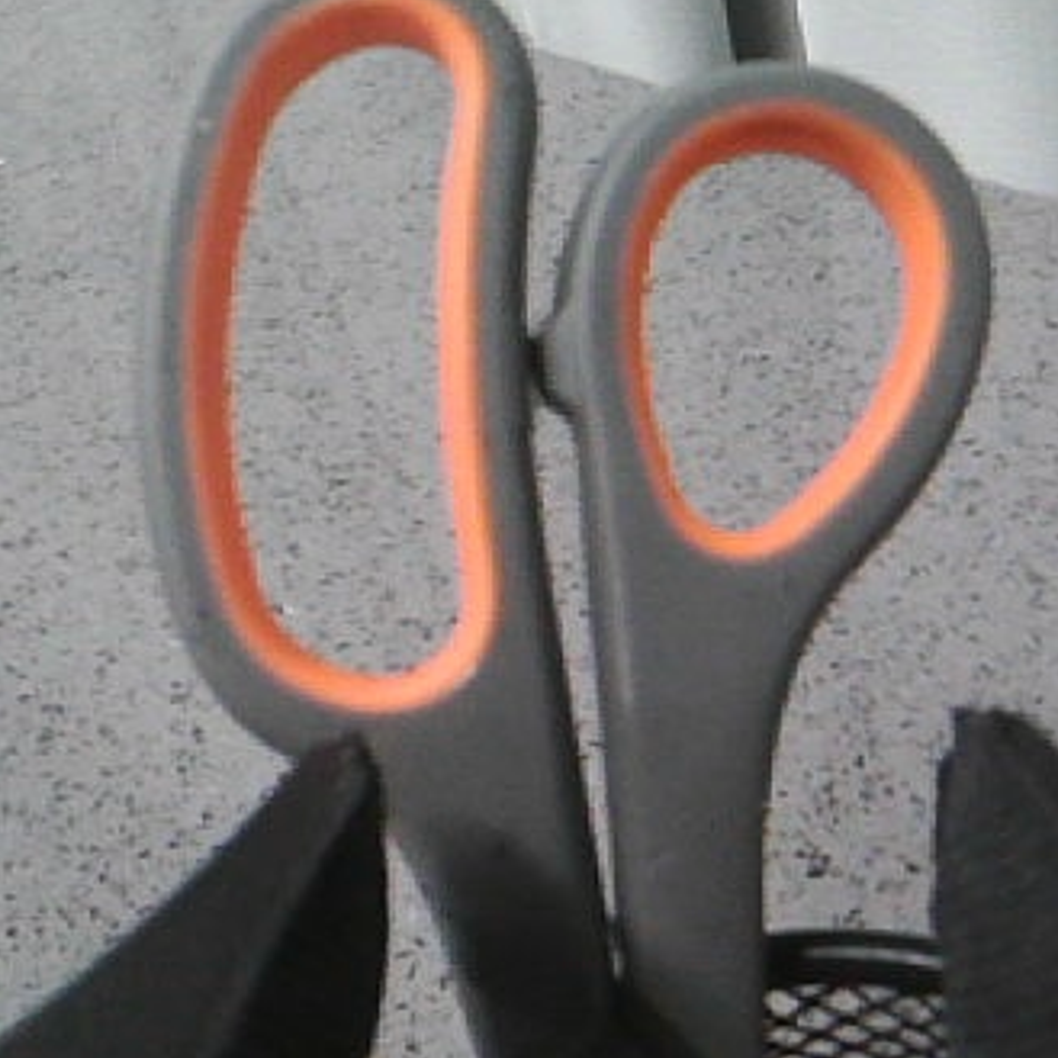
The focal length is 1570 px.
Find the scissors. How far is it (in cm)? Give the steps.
Location: (628, 1024)
Opposite edges: (150, 469), (796, 656)
Span in the image = √((796 - 150)² + (656 - 469)²) = 673 px
Real span ≈ 5.7 cm
Distance = focal length · real span / span in the image = 1570 · 5.7 / 673 = 13.3 cm
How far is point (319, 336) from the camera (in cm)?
40.5
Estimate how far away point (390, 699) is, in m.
0.13
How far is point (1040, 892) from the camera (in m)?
0.09
